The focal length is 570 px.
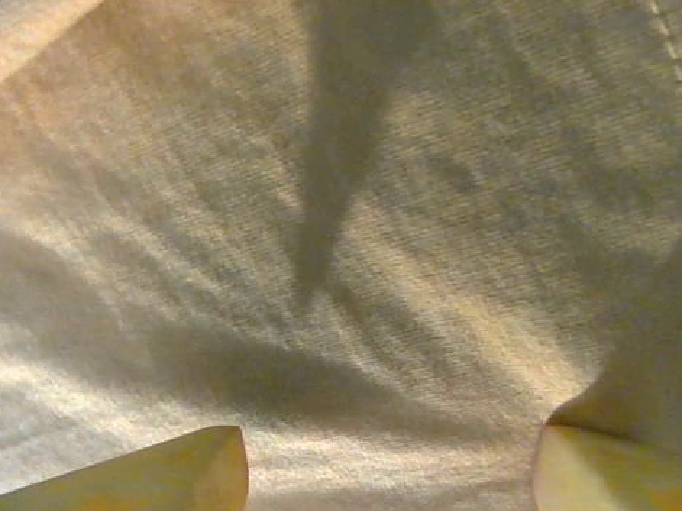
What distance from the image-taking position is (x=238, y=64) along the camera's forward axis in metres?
0.08

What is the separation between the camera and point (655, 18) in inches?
2.53

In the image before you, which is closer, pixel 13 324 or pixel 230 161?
pixel 230 161

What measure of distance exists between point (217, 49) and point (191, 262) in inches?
1.31

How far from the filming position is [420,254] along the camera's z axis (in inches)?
3.25

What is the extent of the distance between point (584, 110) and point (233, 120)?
0.159 feet

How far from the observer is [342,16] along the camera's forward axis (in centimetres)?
7.4

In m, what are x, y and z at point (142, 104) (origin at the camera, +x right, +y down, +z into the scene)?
(-0.029, -0.022, 0.086)

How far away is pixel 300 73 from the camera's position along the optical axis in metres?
0.08

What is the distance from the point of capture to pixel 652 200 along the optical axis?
0.234 ft

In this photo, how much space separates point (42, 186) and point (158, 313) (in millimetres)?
28

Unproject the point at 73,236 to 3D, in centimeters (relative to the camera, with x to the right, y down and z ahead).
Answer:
(-4.4, -0.3, 9.8)

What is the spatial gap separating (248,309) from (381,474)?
0.120ft

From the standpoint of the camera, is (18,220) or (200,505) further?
(18,220)

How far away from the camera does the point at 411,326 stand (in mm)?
87

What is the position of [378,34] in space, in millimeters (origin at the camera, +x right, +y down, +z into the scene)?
(5, -29, 74)

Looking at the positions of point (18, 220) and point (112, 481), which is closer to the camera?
point (112, 481)

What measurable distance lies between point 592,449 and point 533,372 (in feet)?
0.04

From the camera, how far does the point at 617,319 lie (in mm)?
78

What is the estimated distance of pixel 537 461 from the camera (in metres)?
0.09
